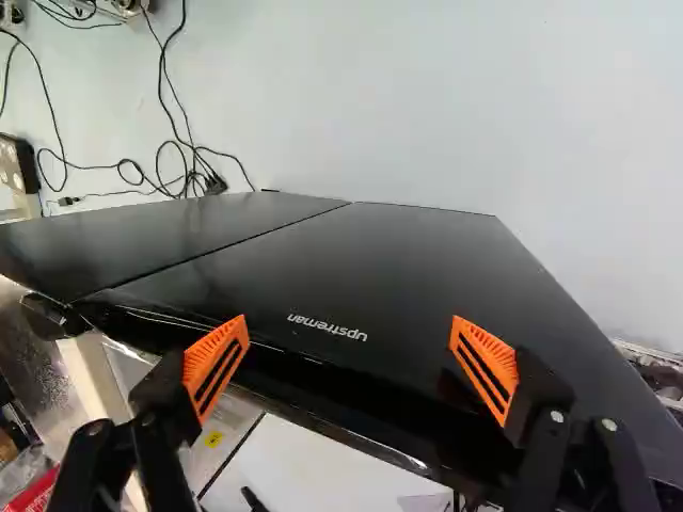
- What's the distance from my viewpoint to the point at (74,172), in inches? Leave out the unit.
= 57.0
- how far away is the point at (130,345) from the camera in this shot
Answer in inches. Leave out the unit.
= 8.3
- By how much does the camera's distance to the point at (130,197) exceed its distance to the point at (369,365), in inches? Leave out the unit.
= 46.8
